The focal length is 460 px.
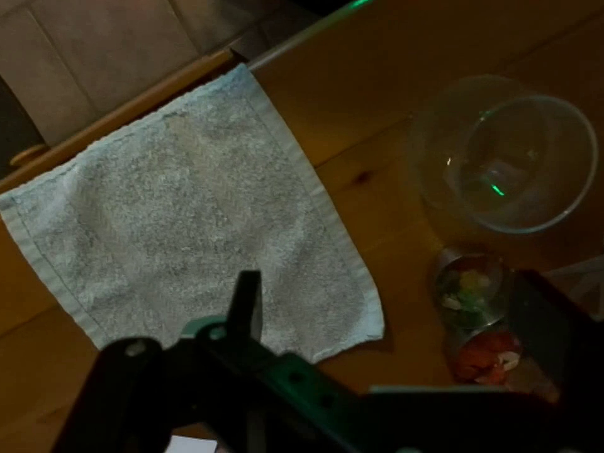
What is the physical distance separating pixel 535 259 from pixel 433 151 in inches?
4.99

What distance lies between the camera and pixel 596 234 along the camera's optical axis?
0.360m

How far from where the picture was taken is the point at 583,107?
335 mm

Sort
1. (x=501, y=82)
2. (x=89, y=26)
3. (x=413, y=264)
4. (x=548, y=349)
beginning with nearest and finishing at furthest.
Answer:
(x=548, y=349) → (x=501, y=82) → (x=413, y=264) → (x=89, y=26)

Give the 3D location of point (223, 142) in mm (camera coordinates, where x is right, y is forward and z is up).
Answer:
(-58, 341, 62)

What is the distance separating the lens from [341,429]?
75mm

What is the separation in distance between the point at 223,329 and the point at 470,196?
26.5 centimetres

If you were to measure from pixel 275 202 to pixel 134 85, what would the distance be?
104.4 cm

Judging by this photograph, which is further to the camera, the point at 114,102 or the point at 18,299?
the point at 114,102

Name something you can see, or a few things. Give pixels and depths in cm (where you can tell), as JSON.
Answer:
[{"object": "clear glass", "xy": [524, 164]}, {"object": "towel", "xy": [197, 214], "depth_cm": 35.7}]

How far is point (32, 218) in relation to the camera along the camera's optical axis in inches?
14.09

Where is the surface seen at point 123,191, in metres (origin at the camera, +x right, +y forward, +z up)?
(-0.137, 0.352, 0.027)

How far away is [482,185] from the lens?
33.0 centimetres

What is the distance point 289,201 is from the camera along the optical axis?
356mm

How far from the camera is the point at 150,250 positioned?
365 millimetres

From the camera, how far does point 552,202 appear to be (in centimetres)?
32.6

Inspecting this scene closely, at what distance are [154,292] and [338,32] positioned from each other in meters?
0.247

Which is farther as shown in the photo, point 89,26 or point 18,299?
point 89,26
